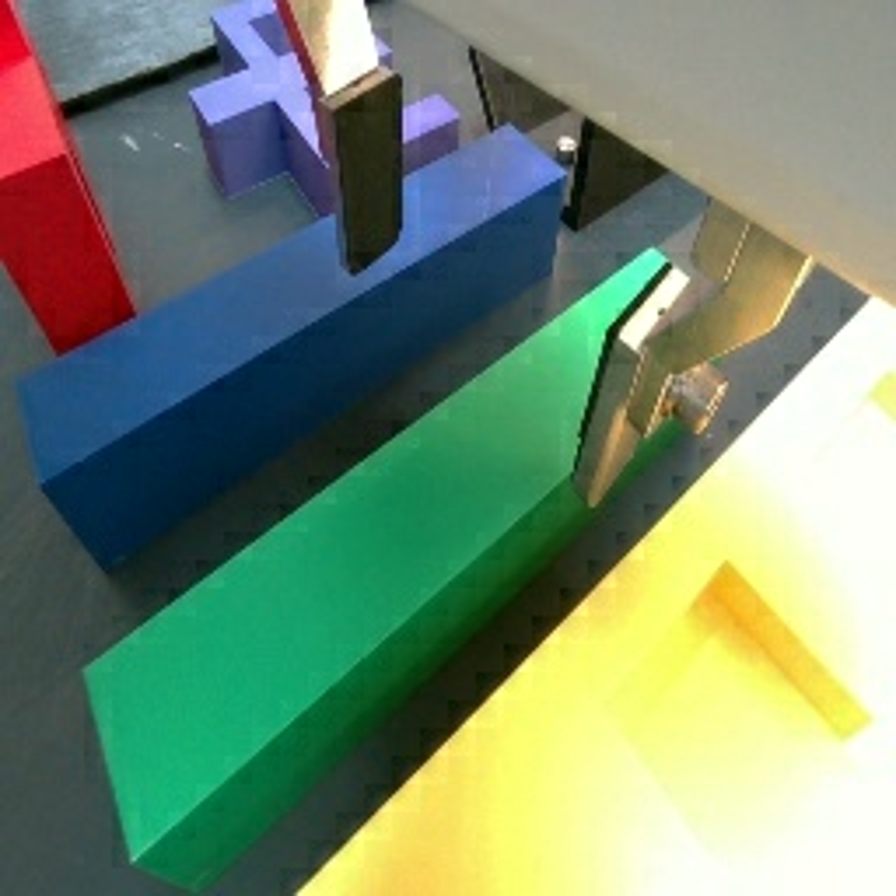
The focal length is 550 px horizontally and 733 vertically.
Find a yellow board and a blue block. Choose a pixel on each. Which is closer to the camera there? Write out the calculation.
Yellow board: at (715, 715), depth ≈ 11.2 cm
Blue block: at (138, 428), depth ≈ 15.9 cm
Comparison: 11.2 < 15.9
Answer: yellow board
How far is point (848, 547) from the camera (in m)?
0.121
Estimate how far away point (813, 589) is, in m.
0.116
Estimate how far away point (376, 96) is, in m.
0.138
